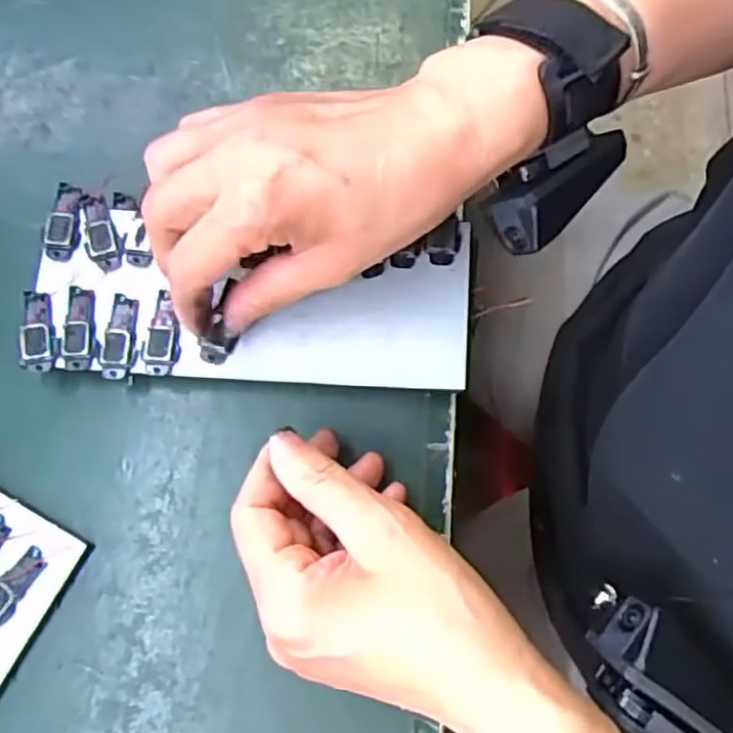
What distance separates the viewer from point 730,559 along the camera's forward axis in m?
0.225

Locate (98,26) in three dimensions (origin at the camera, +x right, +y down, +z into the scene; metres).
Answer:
(-0.148, -0.188, 0.394)

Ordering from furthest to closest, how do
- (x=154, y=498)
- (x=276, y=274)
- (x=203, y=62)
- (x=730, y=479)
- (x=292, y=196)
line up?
(x=203, y=62) > (x=154, y=498) > (x=276, y=274) > (x=292, y=196) > (x=730, y=479)

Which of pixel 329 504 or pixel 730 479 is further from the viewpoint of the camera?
pixel 329 504

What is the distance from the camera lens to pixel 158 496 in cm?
32.6

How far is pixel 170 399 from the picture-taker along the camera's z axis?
0.337 m

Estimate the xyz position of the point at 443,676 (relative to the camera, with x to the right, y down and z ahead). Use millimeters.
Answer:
(26, 104, 240)

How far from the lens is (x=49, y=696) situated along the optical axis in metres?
0.304

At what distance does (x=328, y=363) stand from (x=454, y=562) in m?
0.110

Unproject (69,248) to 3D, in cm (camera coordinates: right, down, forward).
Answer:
(-14.1, -5.6, 33.9)

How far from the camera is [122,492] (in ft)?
1.069

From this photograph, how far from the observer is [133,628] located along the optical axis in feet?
1.020

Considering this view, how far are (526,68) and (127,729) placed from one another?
1.018 feet

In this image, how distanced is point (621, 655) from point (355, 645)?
0.099 metres

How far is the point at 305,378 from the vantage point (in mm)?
324

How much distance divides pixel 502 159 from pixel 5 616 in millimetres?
280

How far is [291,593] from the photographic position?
24.5cm

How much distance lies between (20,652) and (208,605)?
0.081 metres

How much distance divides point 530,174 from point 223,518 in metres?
0.202

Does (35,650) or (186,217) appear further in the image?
(35,650)

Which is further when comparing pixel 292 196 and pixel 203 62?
pixel 203 62

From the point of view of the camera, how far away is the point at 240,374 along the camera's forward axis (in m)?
0.325

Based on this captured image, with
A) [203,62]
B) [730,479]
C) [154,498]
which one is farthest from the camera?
[203,62]
